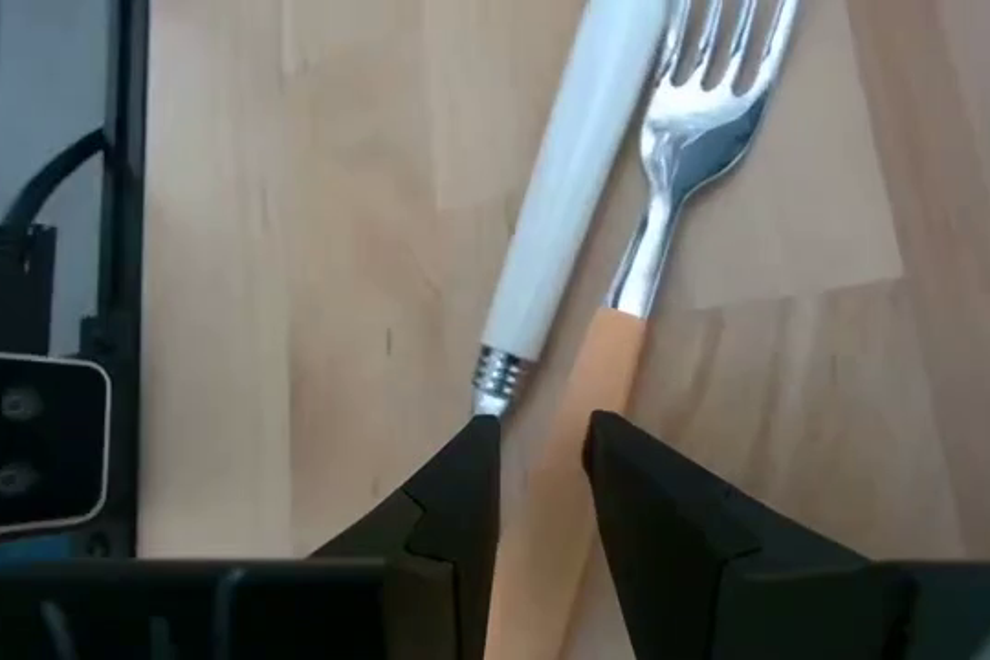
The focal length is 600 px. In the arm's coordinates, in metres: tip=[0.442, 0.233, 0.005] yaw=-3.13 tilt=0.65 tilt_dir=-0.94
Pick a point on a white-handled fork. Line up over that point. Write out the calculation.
White-handled fork: at (565, 184)
Going straight down, the gripper lands at: (560, 433)
Offset right in the image ≈ 0.003 m
Offset up in the image ≈ 0.047 m
Image right, in the arm's axes = (cos(yaw), sin(yaw)) = (cos(-3.13), sin(-3.13)) = (-1.000, -0.012)
Image up, in the arm's axes = (-sin(yaw), cos(yaw)) = (0.012, -1.000)
Move = offset right × image right + offset up × image up = 0.003 × (-1.000, -0.012) + 0.047 × (0.012, -1.000) = (-0.002, -0.047) m
New position = tip + move = (0.442, 0.233) + (-0.002, -0.047) = (0.440, 0.186) m
Length of the move = √((-0.002)² + (-0.047)²) = 0.047 m
Lined up before moving (within 0.02 m)? 0.047 ≥ 0.02, so no
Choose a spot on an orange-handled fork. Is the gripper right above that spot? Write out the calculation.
Orange-handled fork: at (620, 303)
Going straight down, the gripper lands at: (560, 433)
Offset right in the image ≈ 0.011 m
Offset up in the image ≈ 0.024 m
Image right, in the arm's axes = (cos(yaw), sin(yaw)) = (cos(-3.13), sin(-3.13)) = (-1.000, -0.012)
Image up, in the arm's axes = (-sin(yaw), cos(yaw)) = (0.012, -1.000)
Move = offset right × image right + offset up × image up = 0.011 × (-1.000, -0.012) + 0.024 × (0.012, -1.000) = (-0.011, -0.024) m
New position = tip + move = (0.442, 0.233) + (-0.011, -0.024) = (0.431, 0.209) m
Length of the move = √((-0.011)² + (-0.024)²) = 0.026 m
Lined up (within 0.02 m)? 0.026 ≥ 0.02, so no
